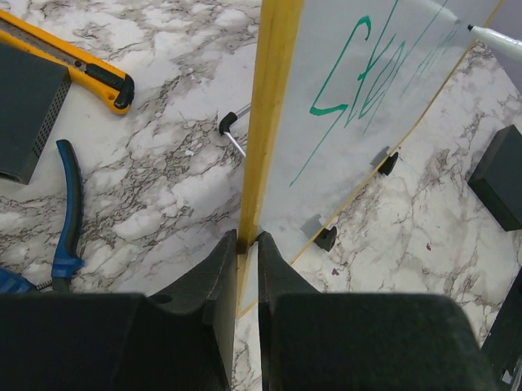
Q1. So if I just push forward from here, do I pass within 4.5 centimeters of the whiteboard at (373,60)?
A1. No

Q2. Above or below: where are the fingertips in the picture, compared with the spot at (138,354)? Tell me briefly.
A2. The fingertips appear above the spot at (138,354) in the picture.

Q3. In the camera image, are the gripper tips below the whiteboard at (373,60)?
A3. Yes.

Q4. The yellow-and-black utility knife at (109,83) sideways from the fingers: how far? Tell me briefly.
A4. From here, 12.8 centimeters to the left.

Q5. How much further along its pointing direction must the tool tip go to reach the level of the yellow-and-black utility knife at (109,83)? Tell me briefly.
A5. 17.5 centimeters.

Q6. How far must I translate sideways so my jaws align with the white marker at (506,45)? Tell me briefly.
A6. 17.3 centimeters to the right.

